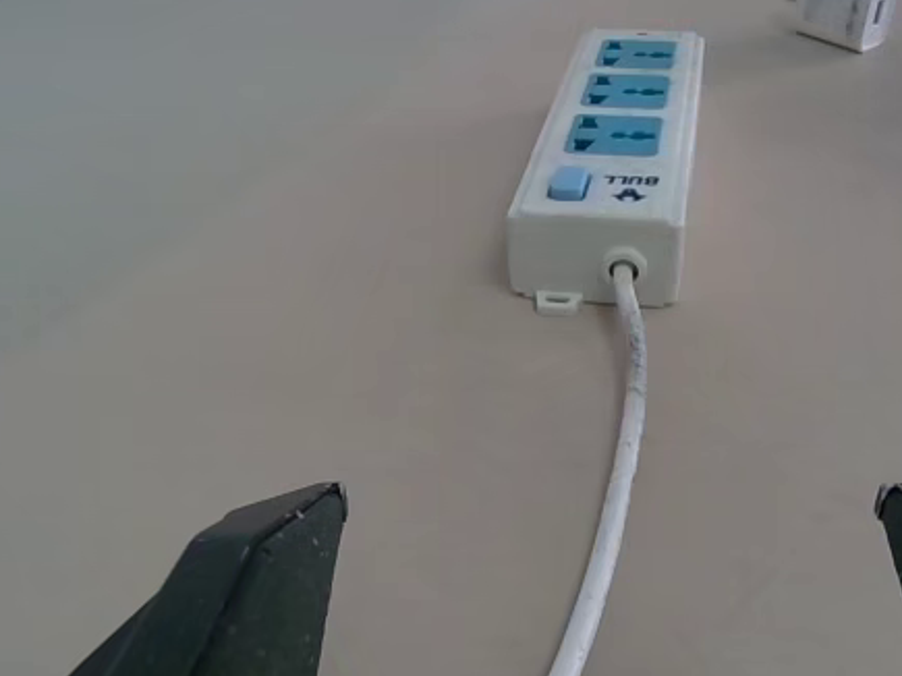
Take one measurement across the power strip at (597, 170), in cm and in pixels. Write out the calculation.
Actual size: about 5.2 cm
Opposite edges: (530, 163), (689, 180)
Apparent size = sqrt((689 - 530)^2 + (180 - 163)^2) = 160 px
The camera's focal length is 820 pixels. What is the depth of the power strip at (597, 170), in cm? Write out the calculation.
Distance = focal length * actual size / apparent size = 820 * 5.2 / 160 = 26.6 cm
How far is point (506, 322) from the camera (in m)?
0.258
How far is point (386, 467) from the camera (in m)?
0.213
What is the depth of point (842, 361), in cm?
24.1
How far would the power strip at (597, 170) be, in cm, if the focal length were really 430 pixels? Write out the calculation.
Distance = focal length * actual size / apparent size = 430 * 5.2 / 160 = 14.0 cm
